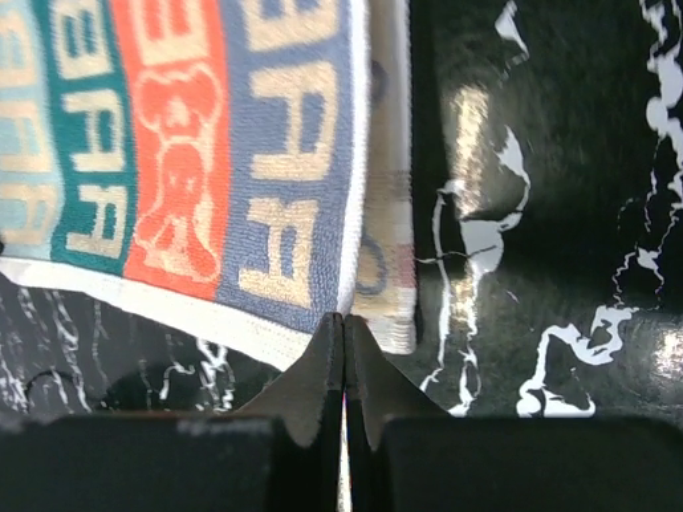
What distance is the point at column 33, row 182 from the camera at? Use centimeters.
27.5 centimeters
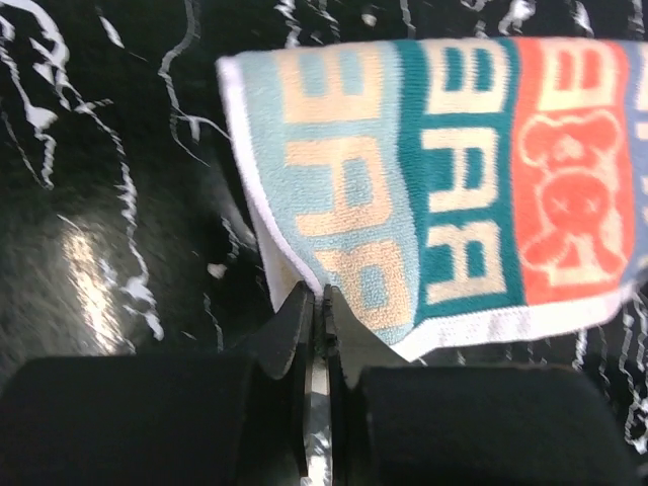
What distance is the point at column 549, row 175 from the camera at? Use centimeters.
18.4 centimeters
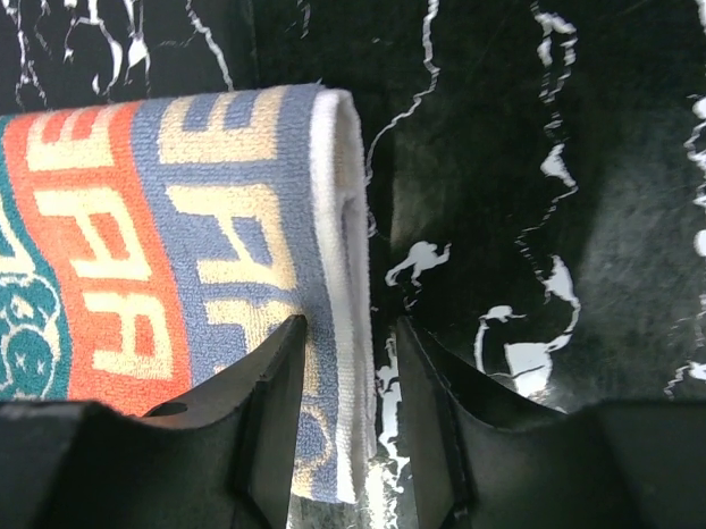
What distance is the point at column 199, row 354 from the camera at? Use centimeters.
16.5 centimeters
